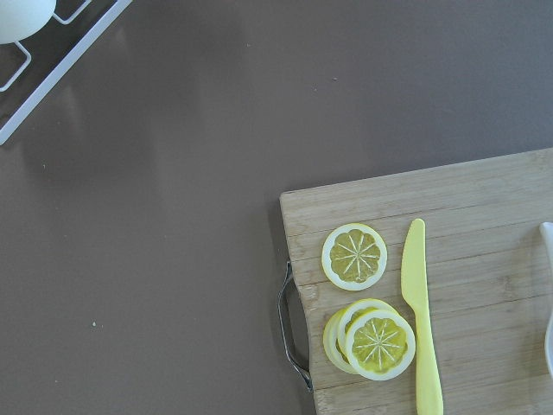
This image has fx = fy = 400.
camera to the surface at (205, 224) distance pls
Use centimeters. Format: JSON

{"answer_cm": 37.4}

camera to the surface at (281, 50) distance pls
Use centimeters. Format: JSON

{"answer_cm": 39.5}

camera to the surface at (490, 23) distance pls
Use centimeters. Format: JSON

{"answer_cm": 40.3}

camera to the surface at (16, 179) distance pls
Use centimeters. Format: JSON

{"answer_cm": 37.4}

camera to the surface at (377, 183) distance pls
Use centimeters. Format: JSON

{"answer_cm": 36.9}

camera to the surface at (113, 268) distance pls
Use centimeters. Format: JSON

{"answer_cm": 36.7}

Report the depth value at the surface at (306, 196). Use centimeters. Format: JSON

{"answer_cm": 36.5}

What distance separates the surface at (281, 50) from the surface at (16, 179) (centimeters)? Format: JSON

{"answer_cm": 27.9}

